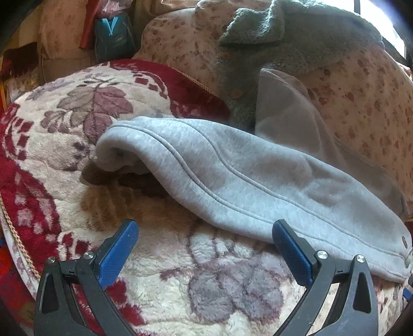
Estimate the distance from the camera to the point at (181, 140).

13.7 cm.

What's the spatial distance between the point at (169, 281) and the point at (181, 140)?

12.5 cm.

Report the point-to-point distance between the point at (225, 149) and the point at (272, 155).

6.4 cm.

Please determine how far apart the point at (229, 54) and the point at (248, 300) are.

47.9 cm.

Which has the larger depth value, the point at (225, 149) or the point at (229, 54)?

The point at (229, 54).

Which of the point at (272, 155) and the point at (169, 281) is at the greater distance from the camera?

The point at (272, 155).

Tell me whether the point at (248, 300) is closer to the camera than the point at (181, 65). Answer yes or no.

Yes.

